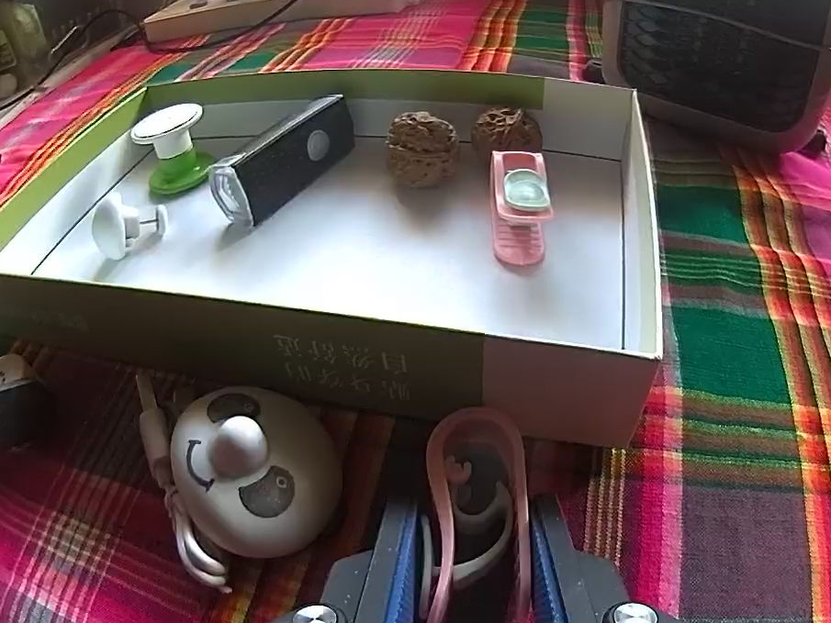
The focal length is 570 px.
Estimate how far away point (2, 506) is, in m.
0.126
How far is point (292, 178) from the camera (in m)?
0.205
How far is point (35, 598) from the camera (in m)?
0.110
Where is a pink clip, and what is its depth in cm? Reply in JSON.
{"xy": [518, 219], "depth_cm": 16.7}
